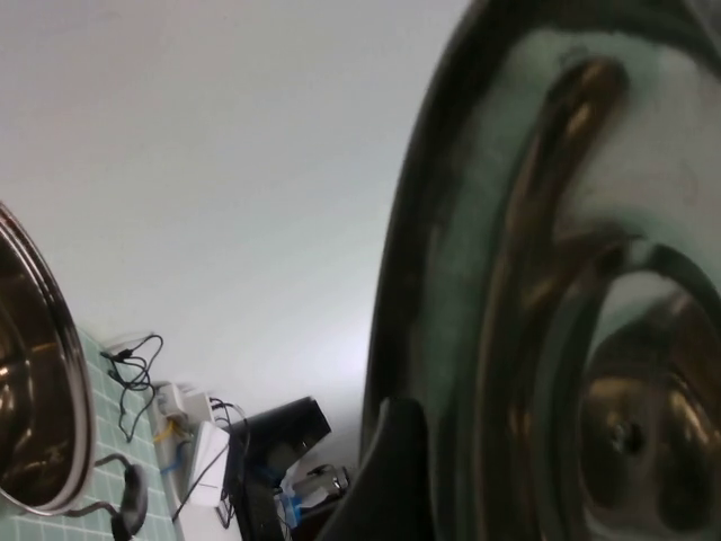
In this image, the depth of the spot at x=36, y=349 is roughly 538 mm.
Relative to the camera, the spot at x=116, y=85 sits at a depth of 591 mm.
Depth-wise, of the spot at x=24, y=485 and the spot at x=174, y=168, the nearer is the spot at x=24, y=485.
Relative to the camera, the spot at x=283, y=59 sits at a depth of 619 mm.
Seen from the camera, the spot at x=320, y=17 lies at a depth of 591 mm.
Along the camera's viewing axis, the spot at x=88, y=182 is 684 mm out.
